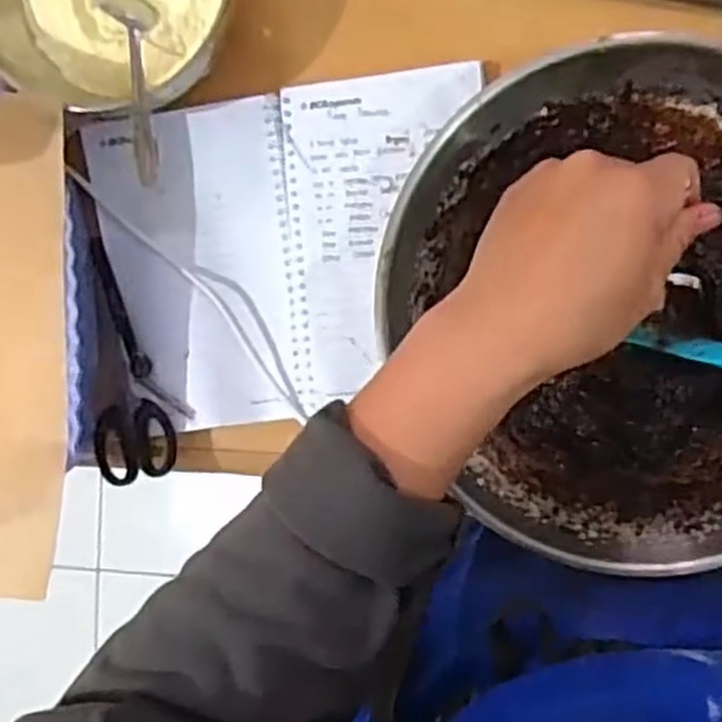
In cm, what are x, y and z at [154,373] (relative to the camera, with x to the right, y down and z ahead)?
(-13.0, 1.0, 55.2)

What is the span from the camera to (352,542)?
0.287 metres

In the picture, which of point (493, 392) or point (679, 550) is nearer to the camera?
point (493, 392)

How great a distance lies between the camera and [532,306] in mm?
276

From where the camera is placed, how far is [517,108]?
16.79 inches

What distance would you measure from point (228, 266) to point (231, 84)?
11.9 centimetres

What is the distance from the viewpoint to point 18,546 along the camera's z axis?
0.501 m

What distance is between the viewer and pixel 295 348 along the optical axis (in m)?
0.531

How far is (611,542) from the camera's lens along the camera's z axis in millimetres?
410

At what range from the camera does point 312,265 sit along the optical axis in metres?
0.527

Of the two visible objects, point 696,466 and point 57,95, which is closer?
point 696,466

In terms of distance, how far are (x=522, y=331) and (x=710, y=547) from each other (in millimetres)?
199

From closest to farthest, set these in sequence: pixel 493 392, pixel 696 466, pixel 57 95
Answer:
pixel 493 392, pixel 696 466, pixel 57 95

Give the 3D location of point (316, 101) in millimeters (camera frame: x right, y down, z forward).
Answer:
(-23, -163, 523)

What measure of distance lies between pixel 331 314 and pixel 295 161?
0.330 feet

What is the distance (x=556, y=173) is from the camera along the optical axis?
30.2 cm

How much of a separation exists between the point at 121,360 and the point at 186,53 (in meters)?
0.201

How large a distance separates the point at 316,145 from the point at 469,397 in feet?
0.957

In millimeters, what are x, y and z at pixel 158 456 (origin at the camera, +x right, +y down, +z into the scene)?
(-130, 65, 558)

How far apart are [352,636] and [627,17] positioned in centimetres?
42.2

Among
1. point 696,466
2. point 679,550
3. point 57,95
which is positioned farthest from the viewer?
point 57,95

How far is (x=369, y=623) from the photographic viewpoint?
0.293 meters
